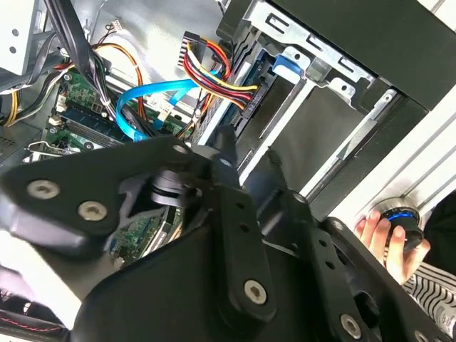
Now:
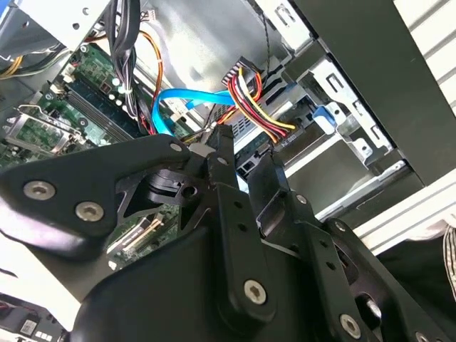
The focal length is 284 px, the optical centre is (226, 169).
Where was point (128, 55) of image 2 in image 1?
[94, 67]
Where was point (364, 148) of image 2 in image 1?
[344, 88]
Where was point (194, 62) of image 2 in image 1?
[171, 57]
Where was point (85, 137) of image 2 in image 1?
hidden
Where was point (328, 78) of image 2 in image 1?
[268, 21]
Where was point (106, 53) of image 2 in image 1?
hidden
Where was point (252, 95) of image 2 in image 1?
[223, 70]
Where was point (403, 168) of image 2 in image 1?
[395, 97]
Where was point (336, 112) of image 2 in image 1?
[296, 56]
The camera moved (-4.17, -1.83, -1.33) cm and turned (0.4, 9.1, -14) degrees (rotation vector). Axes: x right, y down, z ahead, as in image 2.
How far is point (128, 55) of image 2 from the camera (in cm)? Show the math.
Same point in image 1: (94, 67)
Lens distortion: small
Corrected for the turn = (94, 67) rotated by (-0.4, -9.1, 14) degrees = (67, 24)
Disparity in x = 67 − 128 = -61 px
Pixels from centre = 67 − 226 = -159 px
Depth = (focal length × move right − pixels from centre × move ahead) / disparity = (284 × (-4.17) − (-159) × (-1.33)) / (-61) = (-1184.28 − 211.47) / (-61) = -1395.75 / (-61) = 22.9 cm
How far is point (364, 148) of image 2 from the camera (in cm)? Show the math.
Same point in image 1: (344, 88)
Lens distortion: small
Corrected for the turn = (344, 88) rotated by (-0.4, -9.1, 14) degrees = (309, 118)
Disparity in x = 309 − 364 = -55 px
Pixels from centre = 309 − 226 = 83 px
Depth = (focal length × move right − pixels from centre × move ahead) / disparity = (284 × (-4.17) − 83 × (-1.33)) / (-55) = (-1184.28 − (-110.39)) / (-55) = -1073.89 / (-55) = 19.5 cm
